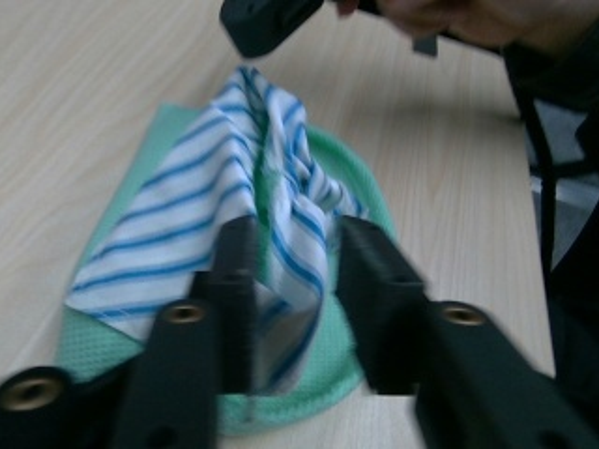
In this image, the depth of pixel (25, 42) is roughly 26 cm.
The vector from the striped cloth at (193, 204) to the green cloth at (98, 352) has a length of 7 cm.
The green cloth at (98, 352) lies at roughly 16 cm from the camera.
The distance between the lens and the striped cloth at (193, 204) is 15 cm.
In this image, the depth of pixel (401, 227) is roughly 24 cm.
Measured from the camera, pixel (307, 386) is 17 cm away.
Between pixel (401, 227) and pixel (184, 32), the distance is 22 cm.
The image puts pixel (36, 107) at a depth of 23 cm.
